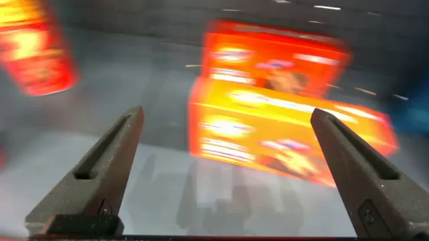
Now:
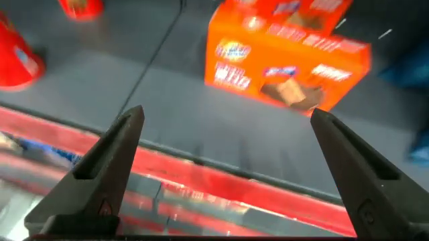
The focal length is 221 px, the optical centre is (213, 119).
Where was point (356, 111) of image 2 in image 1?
hidden
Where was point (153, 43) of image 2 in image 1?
hidden
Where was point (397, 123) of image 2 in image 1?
hidden
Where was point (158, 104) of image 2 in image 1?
[143, 192]
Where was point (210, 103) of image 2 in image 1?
[204, 182]
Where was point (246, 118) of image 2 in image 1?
[249, 196]
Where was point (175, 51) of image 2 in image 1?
[159, 121]
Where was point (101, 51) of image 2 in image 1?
[73, 131]
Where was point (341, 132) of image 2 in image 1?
on the gripper
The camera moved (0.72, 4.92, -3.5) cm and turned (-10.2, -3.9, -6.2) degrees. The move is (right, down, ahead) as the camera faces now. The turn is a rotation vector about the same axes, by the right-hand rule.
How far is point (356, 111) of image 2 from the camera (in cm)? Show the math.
Match in image 1: hidden, so can't triangulate
Estimated depth ≈ 31.6 cm
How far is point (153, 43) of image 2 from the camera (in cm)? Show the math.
Match in image 1: hidden, so can't triangulate
Estimated depth ≈ 36.0 cm
